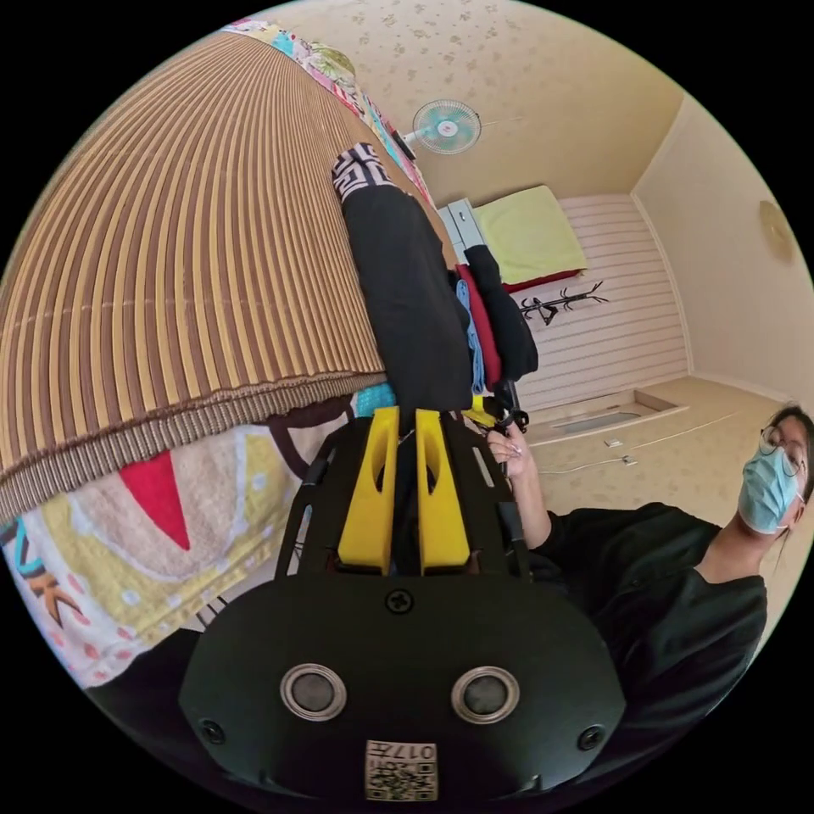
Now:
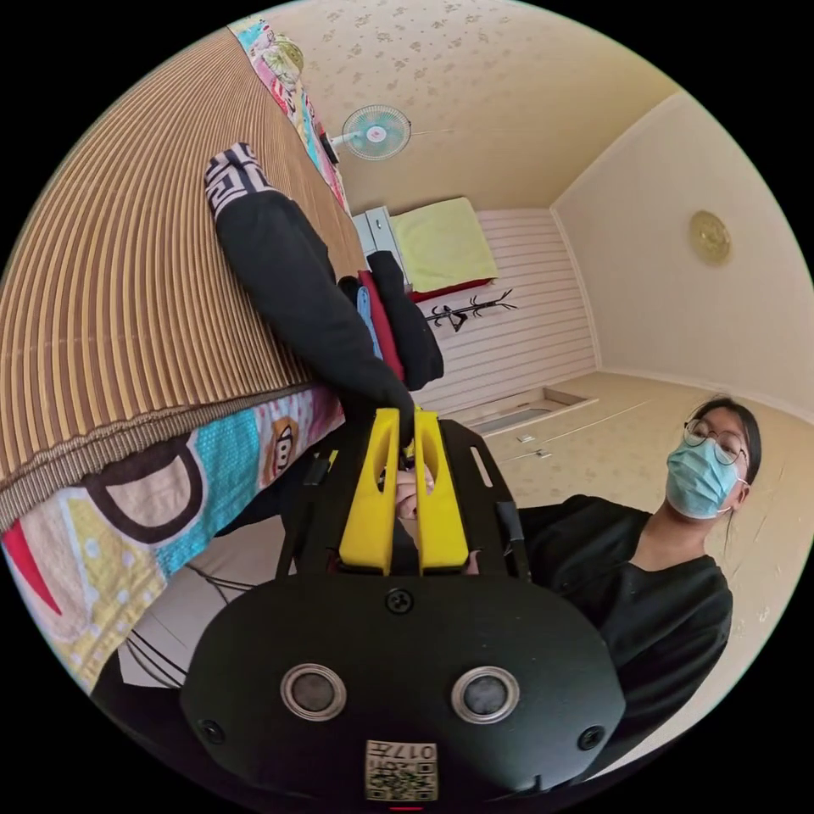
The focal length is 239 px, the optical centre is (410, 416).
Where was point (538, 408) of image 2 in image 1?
[627, 411]
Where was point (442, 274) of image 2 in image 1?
[530, 265]
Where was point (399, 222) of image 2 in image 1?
[483, 213]
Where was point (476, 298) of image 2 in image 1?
[567, 291]
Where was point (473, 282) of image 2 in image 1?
[562, 274]
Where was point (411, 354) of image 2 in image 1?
[509, 347]
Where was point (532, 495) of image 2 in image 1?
[614, 502]
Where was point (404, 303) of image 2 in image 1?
[501, 295]
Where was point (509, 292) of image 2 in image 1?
[599, 284]
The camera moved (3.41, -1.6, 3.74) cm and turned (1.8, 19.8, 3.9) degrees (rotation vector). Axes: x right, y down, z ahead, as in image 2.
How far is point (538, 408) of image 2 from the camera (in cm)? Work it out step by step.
Same point in image 1: (627, 411)
Lens distortion: too large to triangulate
Estimated depth: about 260.5 cm
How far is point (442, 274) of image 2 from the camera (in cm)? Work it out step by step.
Same point in image 1: (530, 265)
Lens distortion: too large to triangulate
Estimated depth: about 222.4 cm
